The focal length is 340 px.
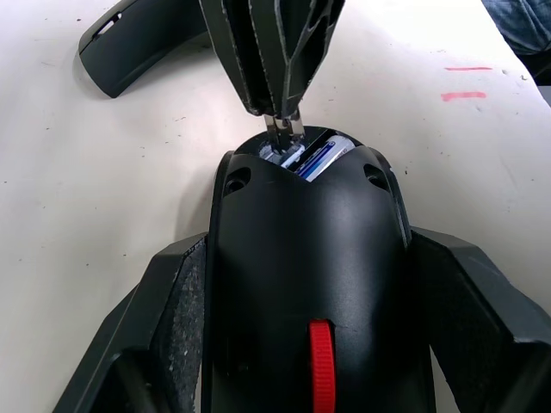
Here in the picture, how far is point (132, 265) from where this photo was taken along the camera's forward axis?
0.11m

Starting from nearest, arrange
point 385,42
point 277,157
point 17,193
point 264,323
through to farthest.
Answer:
point 264,323
point 277,157
point 17,193
point 385,42

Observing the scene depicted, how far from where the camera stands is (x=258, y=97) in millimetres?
90

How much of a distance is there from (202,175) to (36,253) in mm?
62

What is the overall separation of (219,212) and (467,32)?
0.17 m

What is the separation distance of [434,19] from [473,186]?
0.377 feet

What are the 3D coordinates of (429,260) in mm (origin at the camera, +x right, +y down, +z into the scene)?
(36, 13, 79)

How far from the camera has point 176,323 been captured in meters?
0.06

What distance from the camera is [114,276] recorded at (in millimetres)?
108

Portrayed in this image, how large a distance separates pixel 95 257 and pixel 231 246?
0.06 m

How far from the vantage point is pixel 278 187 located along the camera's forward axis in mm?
91

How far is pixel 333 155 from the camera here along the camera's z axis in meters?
0.10

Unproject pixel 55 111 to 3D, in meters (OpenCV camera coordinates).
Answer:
(-0.100, -0.042, 0.149)

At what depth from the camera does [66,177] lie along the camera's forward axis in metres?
0.13

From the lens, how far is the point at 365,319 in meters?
0.07

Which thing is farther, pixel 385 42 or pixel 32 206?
pixel 385 42

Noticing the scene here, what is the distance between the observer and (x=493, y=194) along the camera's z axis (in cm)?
12.4

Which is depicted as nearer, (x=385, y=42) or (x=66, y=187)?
(x=66, y=187)

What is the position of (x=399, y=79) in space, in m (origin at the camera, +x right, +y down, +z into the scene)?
(0.058, -0.060, 0.159)

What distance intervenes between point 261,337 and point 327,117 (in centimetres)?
10.1

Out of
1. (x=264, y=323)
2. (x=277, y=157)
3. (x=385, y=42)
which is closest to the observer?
(x=264, y=323)

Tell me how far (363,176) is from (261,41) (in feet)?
0.16
